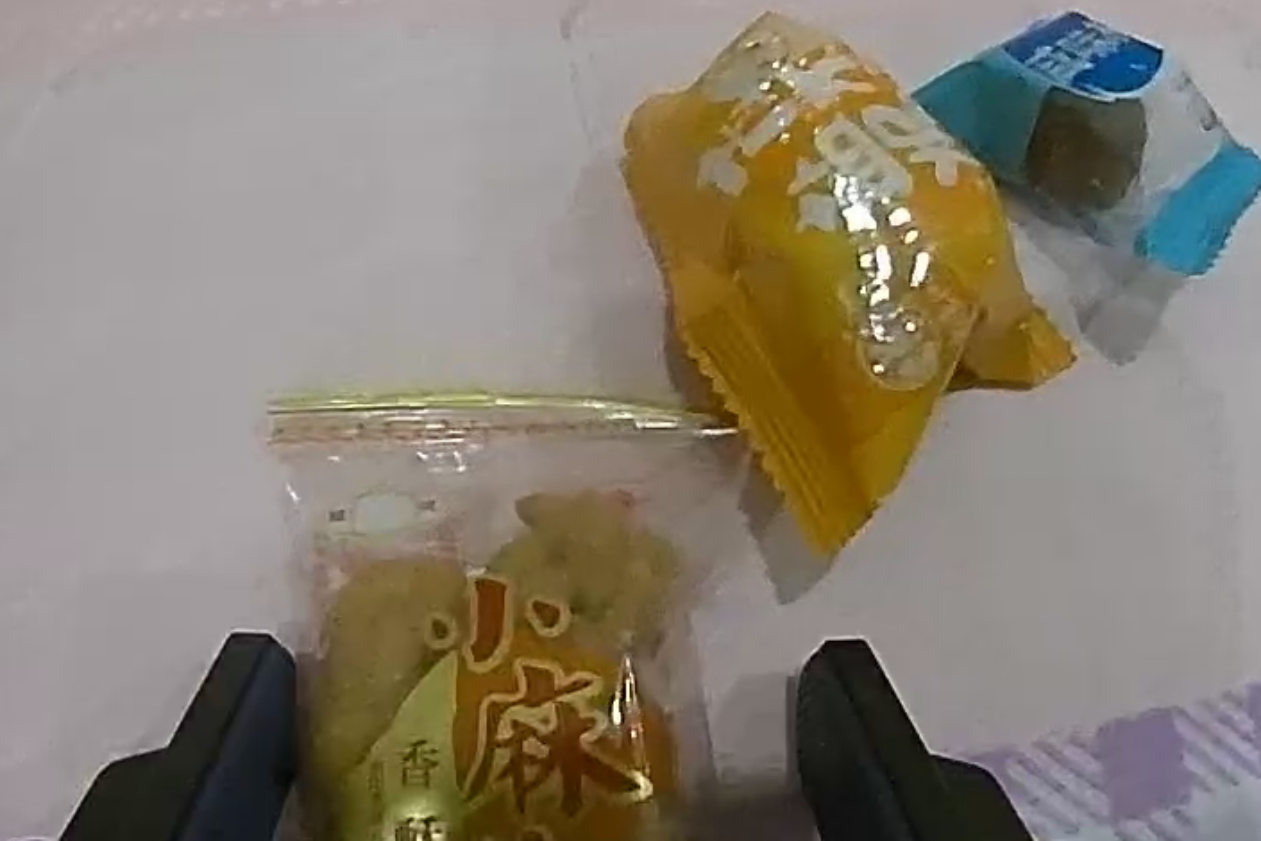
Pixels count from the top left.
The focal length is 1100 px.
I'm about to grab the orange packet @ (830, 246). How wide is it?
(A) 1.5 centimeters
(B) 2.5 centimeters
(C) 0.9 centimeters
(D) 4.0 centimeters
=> (D) 4.0 centimeters
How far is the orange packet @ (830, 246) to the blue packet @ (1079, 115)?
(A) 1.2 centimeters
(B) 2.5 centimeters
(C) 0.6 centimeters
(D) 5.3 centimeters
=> (D) 5.3 centimeters
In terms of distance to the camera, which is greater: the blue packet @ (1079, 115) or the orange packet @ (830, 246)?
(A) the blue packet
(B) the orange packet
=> (A) the blue packet
